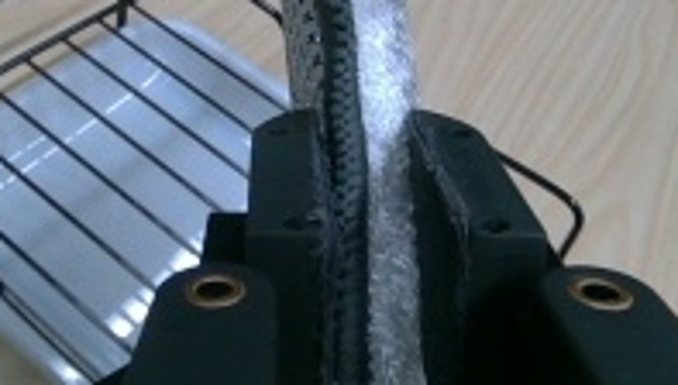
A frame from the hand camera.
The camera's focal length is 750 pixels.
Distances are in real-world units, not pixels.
Measure how far pixel [263, 214] and pixel [435, 369] are from each other.
roughly 1.1 inches
Is the distance from the camera to pixel [46, 12] smaller than the distance from the camera to pixel [548, 280]? (yes/no)
no
Which is farther out, pixel [435, 369] or pixel [1, 342]?
pixel [1, 342]
How far does the camera sit from pixel [294, 269]?
roughly 3.1 inches
Q: distance between pixel [46, 12] and pixel [294, 269]?
roughly 11.3 inches
how far away is pixel [418, 12] from the camera in this shot
roughly 15.5 inches
